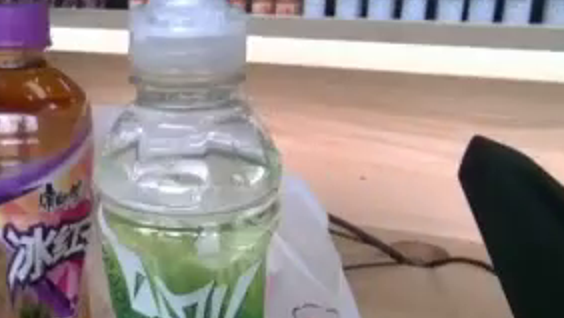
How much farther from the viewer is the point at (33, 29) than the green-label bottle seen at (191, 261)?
2.0 inches
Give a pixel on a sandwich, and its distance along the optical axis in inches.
I can't tell, because I don't see any sandwich.
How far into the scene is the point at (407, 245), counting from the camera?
22.8 inches
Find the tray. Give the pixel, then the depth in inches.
I don't see the tray anywhere in the frame.
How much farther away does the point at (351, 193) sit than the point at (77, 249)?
12.2 inches
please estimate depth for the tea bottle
10.7 inches
